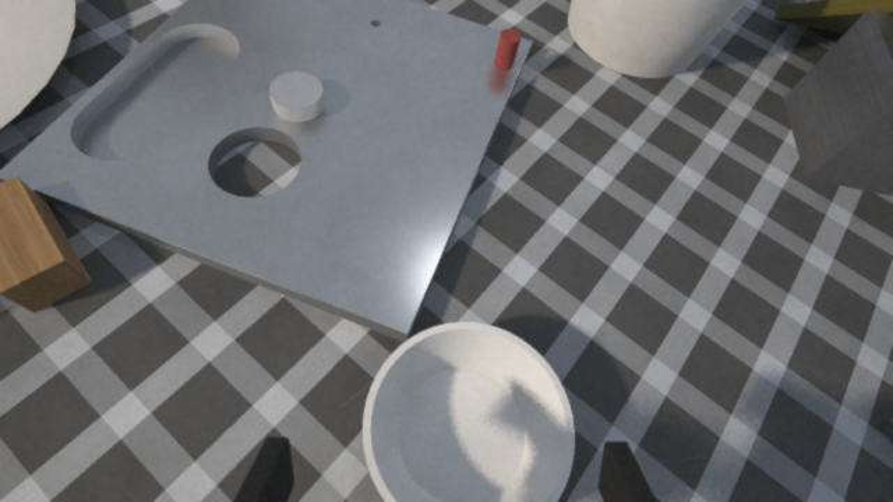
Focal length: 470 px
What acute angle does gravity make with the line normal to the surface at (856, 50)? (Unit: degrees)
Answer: 90
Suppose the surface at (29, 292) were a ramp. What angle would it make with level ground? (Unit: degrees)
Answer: 90
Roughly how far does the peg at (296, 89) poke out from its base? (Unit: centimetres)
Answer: 1.0
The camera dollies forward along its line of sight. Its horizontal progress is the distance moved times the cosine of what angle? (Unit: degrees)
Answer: 61
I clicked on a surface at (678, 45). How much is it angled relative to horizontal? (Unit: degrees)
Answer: 82
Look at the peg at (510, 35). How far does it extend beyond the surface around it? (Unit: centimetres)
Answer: 2.0
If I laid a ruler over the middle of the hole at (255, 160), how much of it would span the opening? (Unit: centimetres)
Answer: 4.5
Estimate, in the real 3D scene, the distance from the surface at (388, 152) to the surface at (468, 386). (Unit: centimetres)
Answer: 12.7
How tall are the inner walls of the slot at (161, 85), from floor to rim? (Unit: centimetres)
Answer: 0.9
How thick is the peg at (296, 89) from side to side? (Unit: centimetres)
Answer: 2.8
